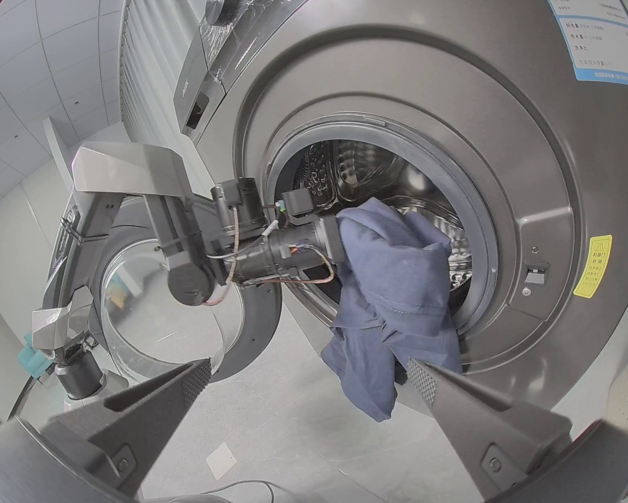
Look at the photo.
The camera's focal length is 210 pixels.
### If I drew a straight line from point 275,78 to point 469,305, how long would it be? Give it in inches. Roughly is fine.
12 in

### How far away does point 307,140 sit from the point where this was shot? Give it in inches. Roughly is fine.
8 in

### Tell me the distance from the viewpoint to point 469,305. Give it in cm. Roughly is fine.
18 cm

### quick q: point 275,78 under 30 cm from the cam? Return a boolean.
true

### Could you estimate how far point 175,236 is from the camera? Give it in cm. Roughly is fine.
20 cm

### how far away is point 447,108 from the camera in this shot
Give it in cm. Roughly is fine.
11 cm

